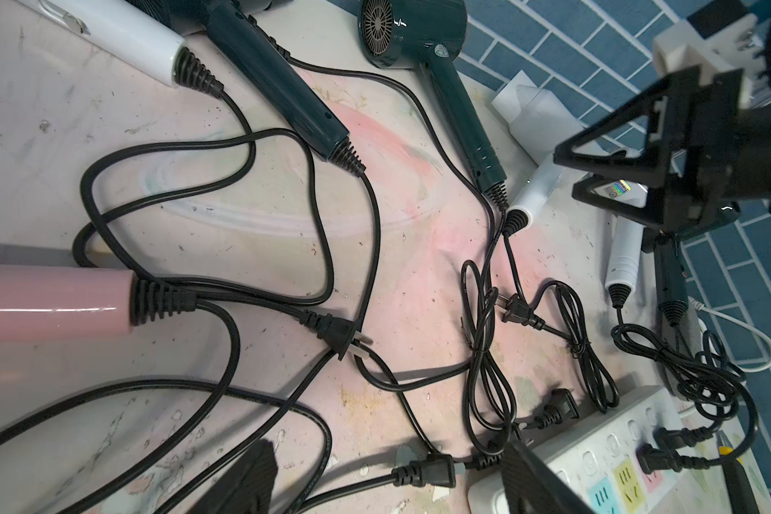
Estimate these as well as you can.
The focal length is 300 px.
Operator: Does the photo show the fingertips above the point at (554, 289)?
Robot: no
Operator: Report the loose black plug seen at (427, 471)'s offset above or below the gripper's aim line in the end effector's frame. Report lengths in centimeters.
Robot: down 11.0
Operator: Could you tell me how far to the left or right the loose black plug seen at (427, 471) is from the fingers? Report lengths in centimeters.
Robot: right 2.5
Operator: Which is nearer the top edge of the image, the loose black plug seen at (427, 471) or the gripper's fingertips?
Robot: the gripper's fingertips
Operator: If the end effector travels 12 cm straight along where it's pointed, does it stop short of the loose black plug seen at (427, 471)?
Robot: no
